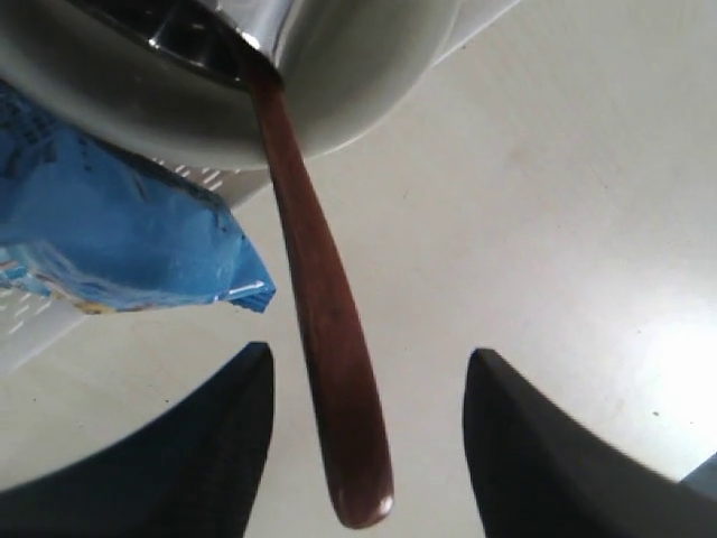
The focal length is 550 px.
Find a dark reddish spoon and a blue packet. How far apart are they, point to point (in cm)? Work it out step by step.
Dark reddish spoon: at (324, 336), depth ~ 11.5 cm
Blue packet: at (112, 235), depth ~ 11.0 cm
Gap in the image plane ~ 4.6 cm
Depth gap = 11.5 - 11.0 = 0.5 cm
Straight-line distance = sqrt(gap in the image plane**2 + depth gap**2) = sqrt(4.6**2 + 0.5**2) = 4.6 cm
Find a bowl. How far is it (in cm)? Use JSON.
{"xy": [335, 101], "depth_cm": 13.9}
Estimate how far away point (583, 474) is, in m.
0.072
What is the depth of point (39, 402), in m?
0.266
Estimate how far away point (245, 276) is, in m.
0.145
